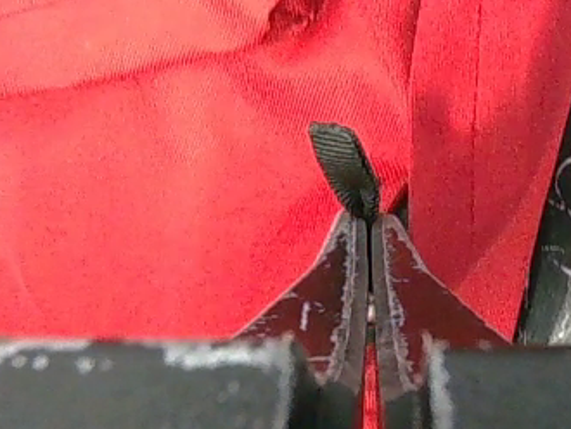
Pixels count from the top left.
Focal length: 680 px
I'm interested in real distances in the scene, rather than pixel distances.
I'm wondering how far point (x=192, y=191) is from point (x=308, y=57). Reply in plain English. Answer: ~6.4 centimetres
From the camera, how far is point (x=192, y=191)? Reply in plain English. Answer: Approximately 23.2 centimetres.
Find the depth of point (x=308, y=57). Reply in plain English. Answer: That's 19.6 centimetres.
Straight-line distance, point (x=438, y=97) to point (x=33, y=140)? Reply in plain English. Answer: I get 16.5 centimetres.
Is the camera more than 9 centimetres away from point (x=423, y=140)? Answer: Yes
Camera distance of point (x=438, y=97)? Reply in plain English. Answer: The depth is 17.7 centimetres.
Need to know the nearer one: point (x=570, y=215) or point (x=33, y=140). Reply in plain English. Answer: Pretty sure it's point (x=570, y=215).
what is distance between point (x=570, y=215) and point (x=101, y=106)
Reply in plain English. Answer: Roughly 16.6 centimetres in a straight line.
